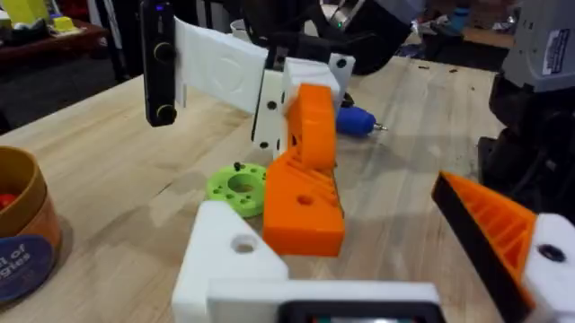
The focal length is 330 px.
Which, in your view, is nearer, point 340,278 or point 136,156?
point 340,278

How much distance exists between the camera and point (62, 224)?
0.375 m

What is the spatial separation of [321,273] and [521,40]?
12.94 inches

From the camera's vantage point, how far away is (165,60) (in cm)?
30.2

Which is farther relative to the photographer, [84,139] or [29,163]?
[84,139]

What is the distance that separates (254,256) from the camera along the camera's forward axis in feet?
0.422

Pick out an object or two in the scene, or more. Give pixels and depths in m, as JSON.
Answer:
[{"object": "bright green disc", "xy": [239, 187], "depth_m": 0.429}, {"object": "holder", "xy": [229, 260], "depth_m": 0.125}]

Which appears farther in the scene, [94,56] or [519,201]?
[94,56]

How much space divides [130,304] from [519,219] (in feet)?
1.013

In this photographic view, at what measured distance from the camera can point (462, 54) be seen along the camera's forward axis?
67.00 inches

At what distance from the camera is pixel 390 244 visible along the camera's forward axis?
0.368 m

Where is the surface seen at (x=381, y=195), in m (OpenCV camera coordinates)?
(0.128, 0.040, 0.434)

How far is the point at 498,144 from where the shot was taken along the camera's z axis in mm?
449

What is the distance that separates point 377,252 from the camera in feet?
1.173

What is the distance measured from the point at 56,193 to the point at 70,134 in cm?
15.3

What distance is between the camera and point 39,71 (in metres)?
3.144

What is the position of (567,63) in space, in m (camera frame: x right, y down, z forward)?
(0.284, -0.102, 0.329)

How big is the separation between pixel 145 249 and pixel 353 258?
0.222m
